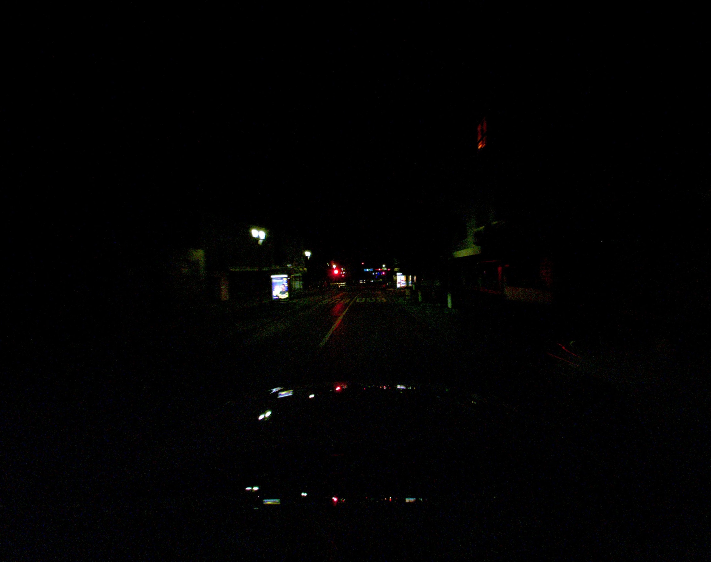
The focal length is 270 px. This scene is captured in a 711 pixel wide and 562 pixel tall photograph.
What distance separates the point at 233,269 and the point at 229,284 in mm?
1614

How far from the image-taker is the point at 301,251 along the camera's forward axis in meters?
52.0

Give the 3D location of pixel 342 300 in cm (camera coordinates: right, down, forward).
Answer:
(-145, 169, 2157)

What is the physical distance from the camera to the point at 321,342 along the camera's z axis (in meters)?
6.83

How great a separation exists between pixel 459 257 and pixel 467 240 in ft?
7.32

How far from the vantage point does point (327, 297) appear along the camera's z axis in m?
27.1

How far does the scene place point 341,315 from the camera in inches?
471

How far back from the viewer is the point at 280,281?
2038 cm

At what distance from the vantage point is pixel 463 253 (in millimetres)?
18087

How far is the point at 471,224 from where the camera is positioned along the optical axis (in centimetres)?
1961

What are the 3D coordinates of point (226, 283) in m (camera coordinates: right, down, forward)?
(-12.66, 0.35, 25.14)

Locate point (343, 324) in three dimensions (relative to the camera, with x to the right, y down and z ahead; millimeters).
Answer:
(-589, 1583, 9398)

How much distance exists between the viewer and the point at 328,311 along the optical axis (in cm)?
1408

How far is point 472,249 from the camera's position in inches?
647
